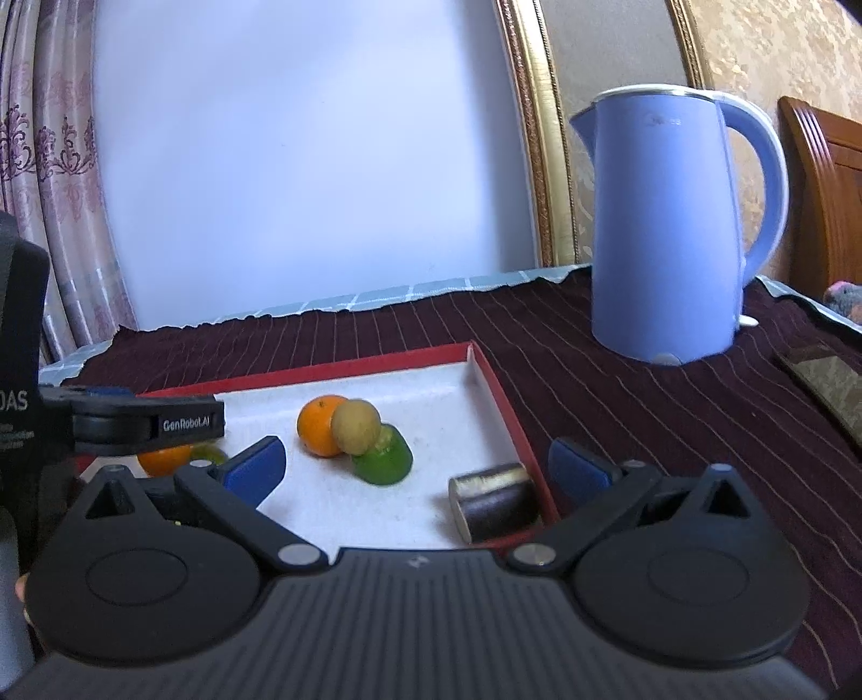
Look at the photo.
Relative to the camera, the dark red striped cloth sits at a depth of 21.0 centimetres.
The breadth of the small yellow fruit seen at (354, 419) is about 2.6 centimetres.
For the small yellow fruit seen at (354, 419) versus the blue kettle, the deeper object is the blue kettle.
